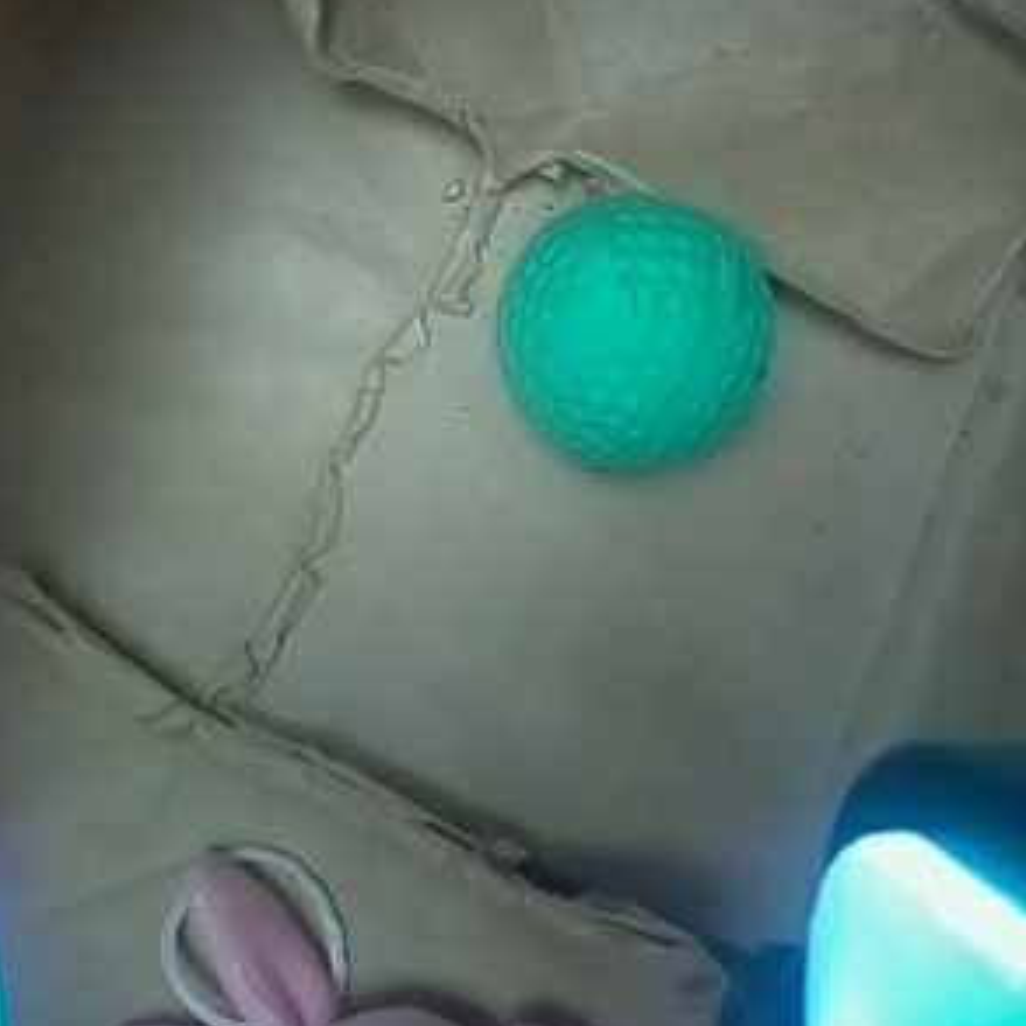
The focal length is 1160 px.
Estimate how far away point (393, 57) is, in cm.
18.8
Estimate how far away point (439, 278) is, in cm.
19.5
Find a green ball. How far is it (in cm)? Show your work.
Pixel: (635, 309)
Edge pixels: (498, 332), (772, 332)
Size in pixels = 772 − 498 = 274 px
Actual size ≈ 3.9 cm
Depth = focal length × actual size / size in pixels = 1160 × 3.9 / 274 = 16.5 cm
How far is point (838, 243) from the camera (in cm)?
18.6
